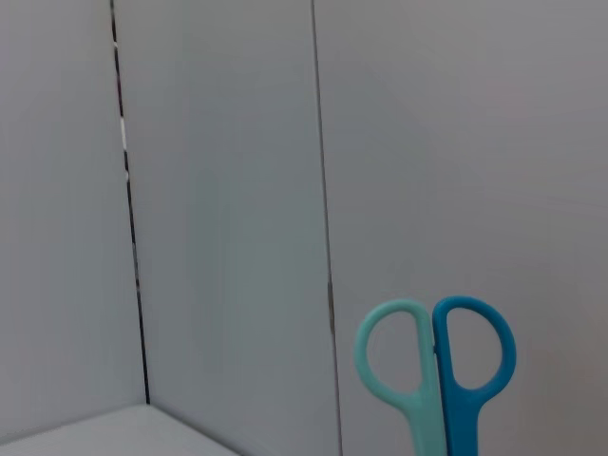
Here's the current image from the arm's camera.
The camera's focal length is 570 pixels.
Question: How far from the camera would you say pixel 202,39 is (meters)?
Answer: Roughly 0.605 m from the viewpoint.

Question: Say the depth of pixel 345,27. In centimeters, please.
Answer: Approximately 44.8 cm.

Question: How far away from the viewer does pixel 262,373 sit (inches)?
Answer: Maybe 23.4 in.

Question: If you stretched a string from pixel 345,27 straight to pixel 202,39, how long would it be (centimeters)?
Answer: approx 21.4 cm

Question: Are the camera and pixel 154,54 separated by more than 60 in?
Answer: No

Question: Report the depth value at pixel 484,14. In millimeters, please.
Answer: Maybe 358 mm.

